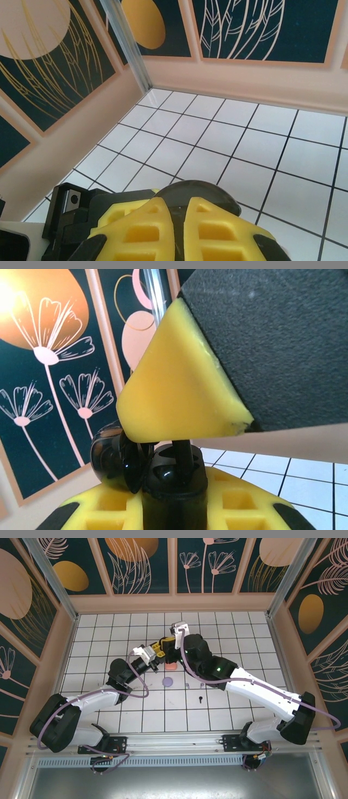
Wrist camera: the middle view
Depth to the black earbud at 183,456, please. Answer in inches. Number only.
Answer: 2.8
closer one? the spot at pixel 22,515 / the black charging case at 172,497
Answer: black charging case at 172,497
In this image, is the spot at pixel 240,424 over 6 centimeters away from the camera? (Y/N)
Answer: N
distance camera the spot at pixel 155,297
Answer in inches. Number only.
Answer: 31.5
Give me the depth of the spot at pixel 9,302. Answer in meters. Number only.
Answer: 0.458
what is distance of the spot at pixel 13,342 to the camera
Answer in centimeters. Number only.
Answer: 46.0
